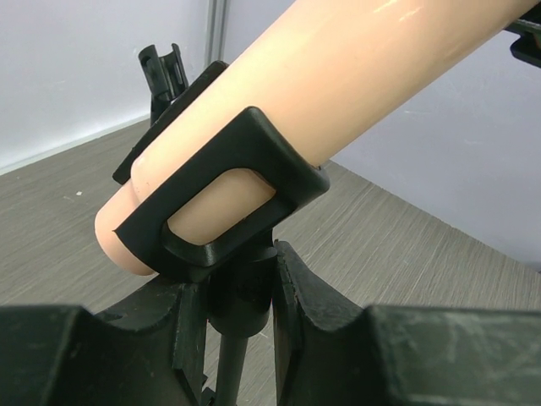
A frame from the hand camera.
Which is closer to where the photo was taken from, point (55, 312) or point (14, 63)?
Closer: point (55, 312)
Quick one: depth of point (57, 29)? Round it.
I'd say 0.51 metres.
How far does point (40, 112) lie from the point of view of this shot? Round it.
Close to 0.55 metres.
